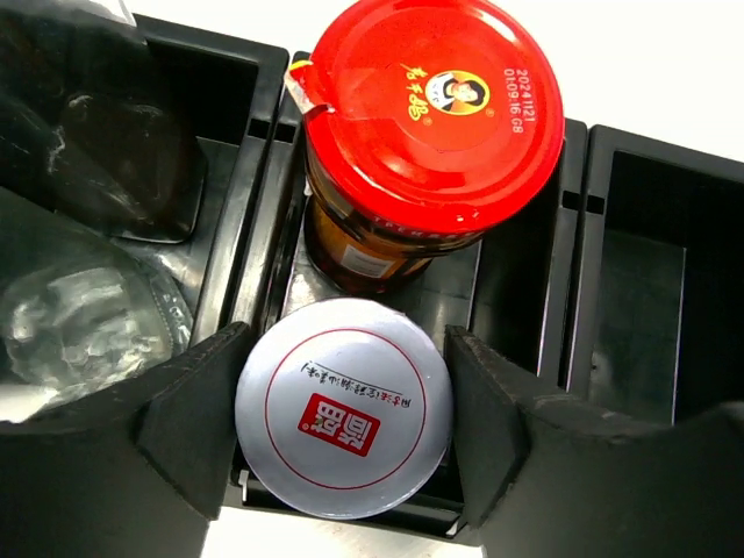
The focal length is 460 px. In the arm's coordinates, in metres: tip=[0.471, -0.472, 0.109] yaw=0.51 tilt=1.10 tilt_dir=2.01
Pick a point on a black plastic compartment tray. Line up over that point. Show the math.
Black plastic compartment tray: pixel (634, 174)
Where the gripper would land: (346, 334)
Offset right in the picture ≈ 0.125 m
Offset up in the picture ≈ 0.071 m
Picture right, in the arm's axes = (cos(yaw), sin(yaw)) = (cos(0.51), sin(0.51)) = (0.873, 0.488)
Picture up, in the arm's axes = (-sin(yaw), cos(yaw)) = (-0.488, 0.873)
Move = offset right × picture right + offset up × picture up = 0.125 × (0.873, 0.488) + 0.071 × (-0.488, 0.873) = (0.074, 0.123) m
Goal = tip + move = (0.471, -0.472) + (0.074, 0.123) = (0.545, -0.349) m
Length of the move = √(0.074² + 0.123²) = 0.144 m
Already lined up (within 0.02 m)? 0.144 ≥ 0.02, so no
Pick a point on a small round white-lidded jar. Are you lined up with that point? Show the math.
Small round white-lidded jar: pixel (343, 412)
Where the gripper would land: (346, 334)
Offset right in the picture ≈ -0.002 m
Offset up in the picture ≈ -0.024 m
Picture right, in the arm's axes = (cos(yaw), sin(yaw)) = (cos(0.51), sin(0.51)) = (0.873, 0.488)
Picture up, in the arm's axes = (-sin(yaw), cos(yaw)) = (-0.488, 0.873)
Move = offset right × picture right + offset up × picture up = -0.002 × (0.873, 0.488) + (-0.024) × (-0.488, 0.873) = (0.010, -0.022) m
Goal = tip + move = (0.471, -0.472) + (0.010, -0.022) = (0.481, -0.494) m
Length of the move = √(0.010² + (-0.022)²) = 0.024 m
Lined up (within 0.02 m)? 0.024 ≥ 0.02, so no
